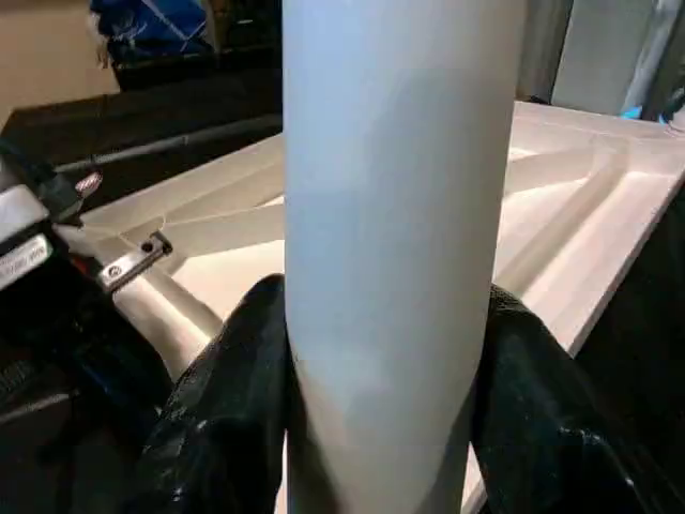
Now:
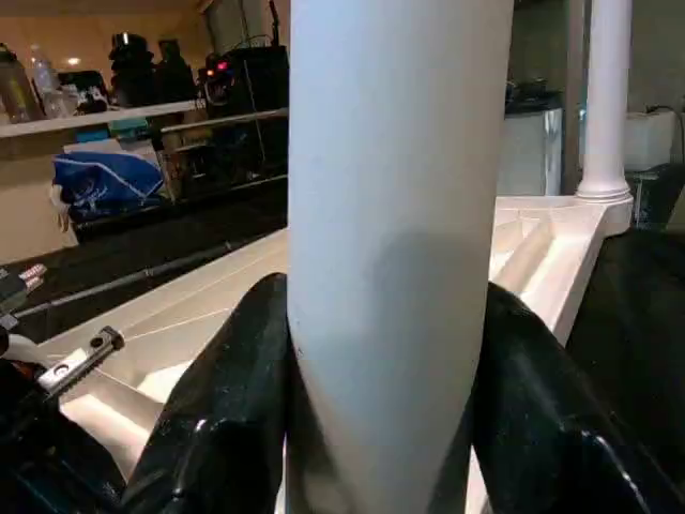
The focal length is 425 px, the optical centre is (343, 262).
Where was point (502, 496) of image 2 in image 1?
on the gripper
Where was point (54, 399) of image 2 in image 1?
[108, 296]
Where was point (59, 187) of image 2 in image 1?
[97, 16]
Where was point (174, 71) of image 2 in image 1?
out of view
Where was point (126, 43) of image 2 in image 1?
out of view
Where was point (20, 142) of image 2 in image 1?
out of view
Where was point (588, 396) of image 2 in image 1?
on the gripper
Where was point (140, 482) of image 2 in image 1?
on the gripper
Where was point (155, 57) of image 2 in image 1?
out of view
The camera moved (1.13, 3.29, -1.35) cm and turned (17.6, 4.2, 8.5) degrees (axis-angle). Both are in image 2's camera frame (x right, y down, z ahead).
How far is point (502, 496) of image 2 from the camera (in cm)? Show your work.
Same point in image 1: it moves with the camera, so can't triangulate
Estimated depth ≈ 7.7 cm
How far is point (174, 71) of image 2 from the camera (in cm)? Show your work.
Same point in image 1: out of view, so can't triangulate
Estimated depth ≈ 165.8 cm
